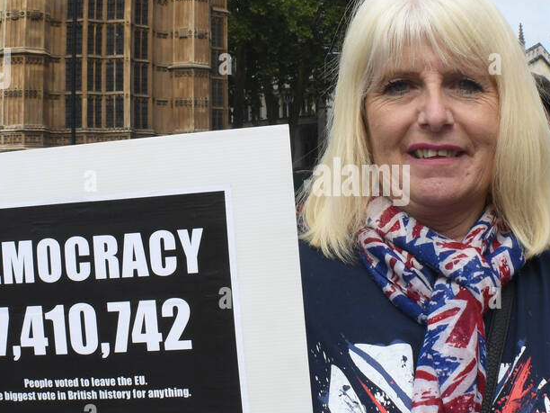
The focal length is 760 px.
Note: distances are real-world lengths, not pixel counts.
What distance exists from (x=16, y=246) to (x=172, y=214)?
13.9 inches

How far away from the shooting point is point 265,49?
42408 mm

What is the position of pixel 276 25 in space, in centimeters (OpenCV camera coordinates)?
(14, -958, 4107)

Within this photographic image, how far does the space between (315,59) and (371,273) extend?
134 ft

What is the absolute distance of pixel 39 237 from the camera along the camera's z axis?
5.32 feet

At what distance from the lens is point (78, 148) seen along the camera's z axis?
1.58m

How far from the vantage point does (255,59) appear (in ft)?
145

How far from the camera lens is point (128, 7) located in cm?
3769

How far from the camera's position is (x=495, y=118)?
163 cm

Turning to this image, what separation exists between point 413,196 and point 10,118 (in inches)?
1456

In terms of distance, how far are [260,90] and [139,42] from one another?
9739 mm

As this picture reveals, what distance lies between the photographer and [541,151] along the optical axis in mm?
1659

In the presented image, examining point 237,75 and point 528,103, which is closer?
point 528,103

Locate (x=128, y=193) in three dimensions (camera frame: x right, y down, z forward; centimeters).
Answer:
(-29, -2, 156)

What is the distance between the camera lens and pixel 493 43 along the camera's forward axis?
1602 millimetres

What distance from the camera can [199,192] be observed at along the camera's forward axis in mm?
1515

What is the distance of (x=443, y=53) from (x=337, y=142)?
12.5 inches

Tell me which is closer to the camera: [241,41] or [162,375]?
[162,375]

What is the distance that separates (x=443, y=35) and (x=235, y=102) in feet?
147

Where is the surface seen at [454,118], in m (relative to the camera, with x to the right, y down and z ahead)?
(0.38, -0.19, 1.59)

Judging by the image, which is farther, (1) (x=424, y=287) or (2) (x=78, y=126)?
(2) (x=78, y=126)
